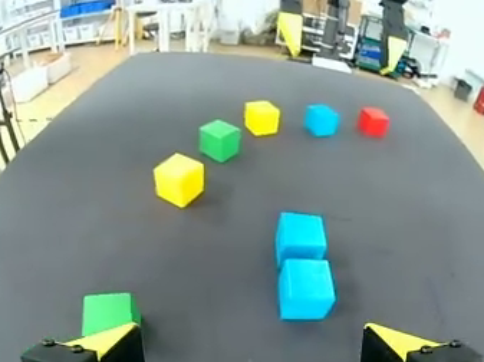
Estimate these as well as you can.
Question: Flicking between left and right images of a stereo camera here, which would appear to jump more: the green cube seen at 220,138 or the blue cube seen at 306,282?
Answer: the blue cube

Question: If you trim the photo inward from its left edge, which gets cut off first, the blue cube seen at 306,282 or the green cube seen at 220,138?
Answer: the green cube

